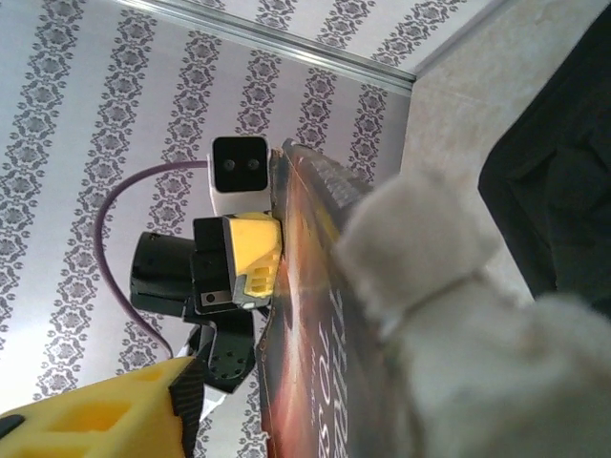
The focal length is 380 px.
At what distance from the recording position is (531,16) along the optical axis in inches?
20.87

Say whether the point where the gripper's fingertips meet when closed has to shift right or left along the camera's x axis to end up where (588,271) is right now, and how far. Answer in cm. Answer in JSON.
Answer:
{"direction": "right", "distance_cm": 18.5}

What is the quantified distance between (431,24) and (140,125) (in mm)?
605

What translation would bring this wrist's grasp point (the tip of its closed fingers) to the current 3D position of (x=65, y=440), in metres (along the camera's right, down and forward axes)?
(-0.038, -0.003, -0.035)

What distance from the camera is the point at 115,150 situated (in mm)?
749

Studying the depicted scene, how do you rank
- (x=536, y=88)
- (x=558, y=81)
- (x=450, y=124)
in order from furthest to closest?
(x=450, y=124)
(x=536, y=88)
(x=558, y=81)

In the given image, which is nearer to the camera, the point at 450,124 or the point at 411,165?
the point at 450,124

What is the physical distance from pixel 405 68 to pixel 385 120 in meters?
0.124

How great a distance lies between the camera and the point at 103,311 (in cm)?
73.6

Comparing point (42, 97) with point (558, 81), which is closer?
point (558, 81)

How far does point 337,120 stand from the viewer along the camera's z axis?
2.882ft

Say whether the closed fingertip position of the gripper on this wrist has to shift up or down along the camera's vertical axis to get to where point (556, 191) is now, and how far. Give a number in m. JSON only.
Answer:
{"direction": "up", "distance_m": 0.068}

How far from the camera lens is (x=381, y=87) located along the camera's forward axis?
90.8 centimetres

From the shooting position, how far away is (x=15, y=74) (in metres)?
0.709

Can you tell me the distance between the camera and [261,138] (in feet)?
0.956

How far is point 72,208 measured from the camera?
0.727 metres

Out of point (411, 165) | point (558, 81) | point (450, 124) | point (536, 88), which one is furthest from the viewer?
point (411, 165)

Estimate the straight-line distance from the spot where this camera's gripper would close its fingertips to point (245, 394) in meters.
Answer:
0.760

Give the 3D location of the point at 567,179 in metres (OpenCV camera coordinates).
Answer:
(0.202, -0.041, 0.287)

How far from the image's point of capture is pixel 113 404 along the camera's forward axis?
7.1cm

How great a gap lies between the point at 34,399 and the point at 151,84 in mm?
654

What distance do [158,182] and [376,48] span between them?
55.0 cm

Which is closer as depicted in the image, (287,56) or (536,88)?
(536,88)

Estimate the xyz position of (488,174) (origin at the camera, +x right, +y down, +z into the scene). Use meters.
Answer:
(0.189, -0.061, 0.388)

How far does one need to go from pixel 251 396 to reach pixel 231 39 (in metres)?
0.767

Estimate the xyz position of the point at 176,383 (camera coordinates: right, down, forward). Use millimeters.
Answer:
(-27, 31, 78)

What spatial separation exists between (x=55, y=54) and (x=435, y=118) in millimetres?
754
